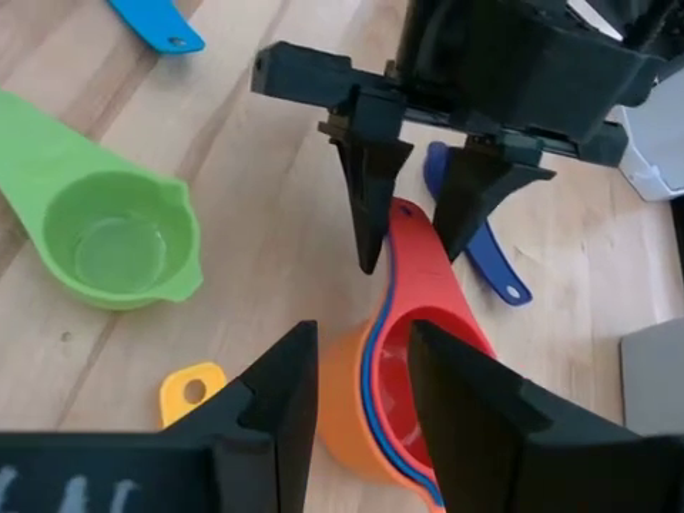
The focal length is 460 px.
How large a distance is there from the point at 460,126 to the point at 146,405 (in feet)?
0.625

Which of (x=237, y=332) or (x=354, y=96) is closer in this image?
(x=354, y=96)

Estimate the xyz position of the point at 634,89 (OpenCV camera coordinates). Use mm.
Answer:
(108, -62, 176)

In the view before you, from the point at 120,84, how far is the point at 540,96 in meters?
0.199

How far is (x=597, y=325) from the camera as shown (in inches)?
15.32

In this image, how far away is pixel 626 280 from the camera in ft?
1.443

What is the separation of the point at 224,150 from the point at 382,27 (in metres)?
0.201

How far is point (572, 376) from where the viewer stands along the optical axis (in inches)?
13.71

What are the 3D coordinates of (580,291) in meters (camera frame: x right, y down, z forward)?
(0.198, 0.029, 0.394)

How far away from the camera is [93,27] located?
235 mm

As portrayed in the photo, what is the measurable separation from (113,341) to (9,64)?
13.9 cm

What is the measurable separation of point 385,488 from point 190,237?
0.519 feet

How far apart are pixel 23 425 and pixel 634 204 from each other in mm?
563

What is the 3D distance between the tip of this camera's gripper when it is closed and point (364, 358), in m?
0.086

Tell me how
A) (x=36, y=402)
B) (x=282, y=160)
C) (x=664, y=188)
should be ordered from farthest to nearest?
(x=664, y=188)
(x=282, y=160)
(x=36, y=402)

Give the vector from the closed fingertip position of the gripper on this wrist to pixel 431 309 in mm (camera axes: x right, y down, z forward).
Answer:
(36, 6, 107)

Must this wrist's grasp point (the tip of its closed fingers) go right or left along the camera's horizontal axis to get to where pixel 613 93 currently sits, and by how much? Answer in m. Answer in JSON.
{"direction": "right", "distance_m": 0.087}

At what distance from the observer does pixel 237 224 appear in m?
0.241

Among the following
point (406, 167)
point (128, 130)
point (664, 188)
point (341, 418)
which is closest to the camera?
point (341, 418)

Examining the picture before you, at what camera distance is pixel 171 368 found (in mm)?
198

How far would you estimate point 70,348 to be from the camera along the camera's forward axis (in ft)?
0.589

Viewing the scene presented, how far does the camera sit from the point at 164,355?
19.9 centimetres

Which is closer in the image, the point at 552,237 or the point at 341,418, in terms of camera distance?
the point at 341,418

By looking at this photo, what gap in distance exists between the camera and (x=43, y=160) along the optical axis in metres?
0.176

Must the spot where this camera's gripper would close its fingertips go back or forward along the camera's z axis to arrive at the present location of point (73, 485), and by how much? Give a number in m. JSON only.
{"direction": "back", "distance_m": 0.074}

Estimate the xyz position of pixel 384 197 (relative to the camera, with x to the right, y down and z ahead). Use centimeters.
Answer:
(1.9, -2.8, 22.0)

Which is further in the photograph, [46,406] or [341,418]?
[341,418]
